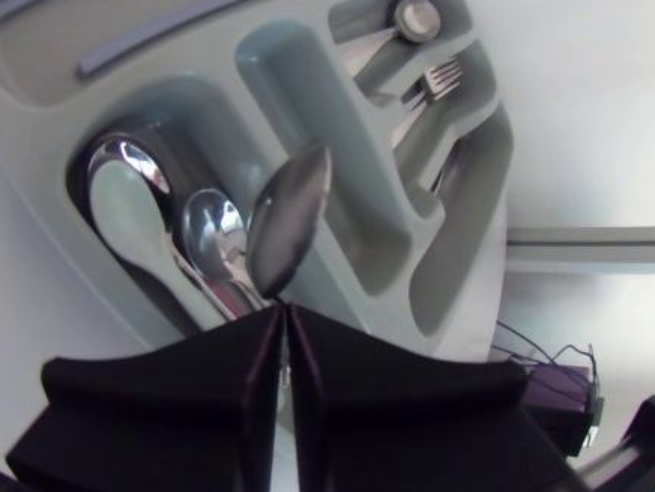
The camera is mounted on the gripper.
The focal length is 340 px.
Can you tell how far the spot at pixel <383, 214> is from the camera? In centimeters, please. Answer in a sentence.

The spot at pixel <383, 214> appears at a camera distance of 16.6 cm.

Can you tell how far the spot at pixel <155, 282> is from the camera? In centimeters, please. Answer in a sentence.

The spot at pixel <155, 282> appears at a camera distance of 10.4 cm.

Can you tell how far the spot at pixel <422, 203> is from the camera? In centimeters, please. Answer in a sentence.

The spot at pixel <422, 203> appears at a camera distance of 18.8 cm.

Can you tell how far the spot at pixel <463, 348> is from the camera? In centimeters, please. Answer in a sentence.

The spot at pixel <463, 348> appears at a camera distance of 35.8 cm.

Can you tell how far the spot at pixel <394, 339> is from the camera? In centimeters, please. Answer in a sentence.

The spot at pixel <394, 339> appears at a camera distance of 17.0 cm.

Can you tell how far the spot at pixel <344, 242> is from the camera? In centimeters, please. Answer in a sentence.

The spot at pixel <344, 242> appears at a camera distance of 17.1 cm.

